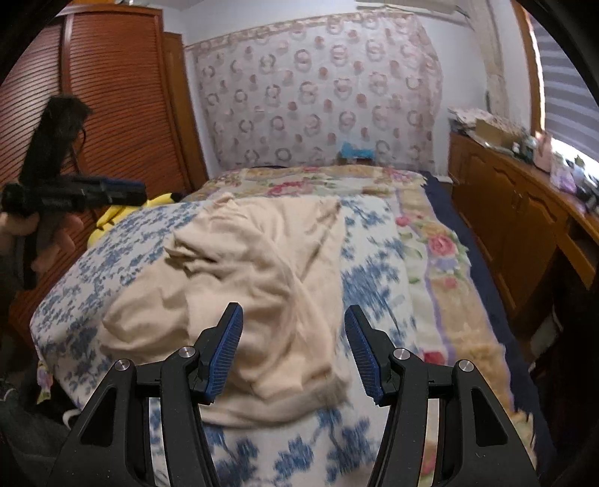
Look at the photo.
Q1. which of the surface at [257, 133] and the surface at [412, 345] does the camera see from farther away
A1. The surface at [257, 133].

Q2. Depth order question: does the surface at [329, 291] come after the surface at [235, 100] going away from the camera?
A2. No.

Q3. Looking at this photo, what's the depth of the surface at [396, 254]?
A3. 26 cm.

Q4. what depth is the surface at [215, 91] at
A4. 179 cm.

